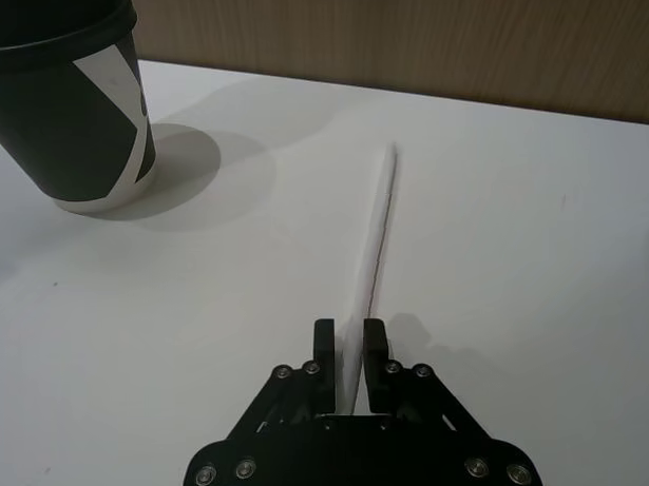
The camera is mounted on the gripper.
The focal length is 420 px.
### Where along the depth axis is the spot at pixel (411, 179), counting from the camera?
About 0.254 meters.

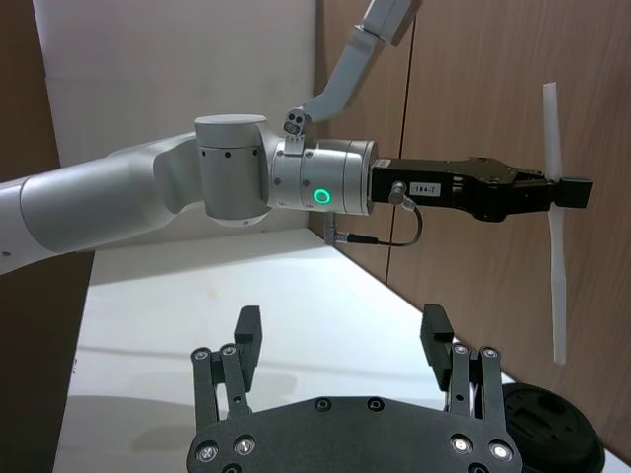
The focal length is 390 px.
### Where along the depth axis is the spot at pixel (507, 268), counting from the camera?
About 0.476 meters.

